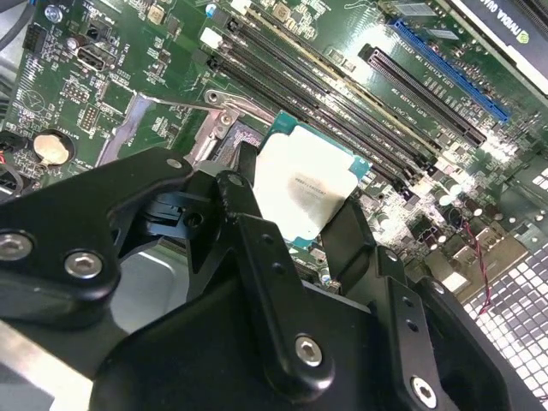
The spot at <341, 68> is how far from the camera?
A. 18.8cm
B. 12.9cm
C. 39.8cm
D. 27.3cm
A

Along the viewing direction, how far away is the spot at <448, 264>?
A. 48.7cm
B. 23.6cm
B

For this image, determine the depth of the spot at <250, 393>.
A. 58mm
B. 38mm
A

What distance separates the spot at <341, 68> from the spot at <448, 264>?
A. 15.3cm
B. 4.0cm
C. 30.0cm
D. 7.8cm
A

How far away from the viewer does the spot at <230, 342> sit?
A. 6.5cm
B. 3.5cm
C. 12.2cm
A

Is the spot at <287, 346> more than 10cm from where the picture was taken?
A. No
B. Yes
A

